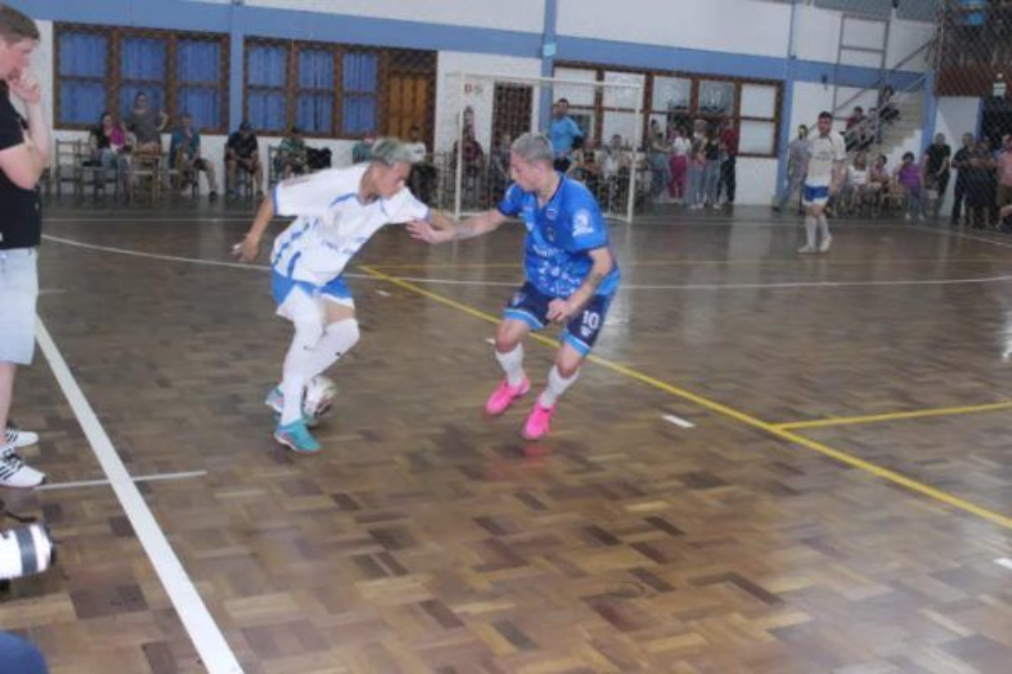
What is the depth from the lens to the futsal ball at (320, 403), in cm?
566.0
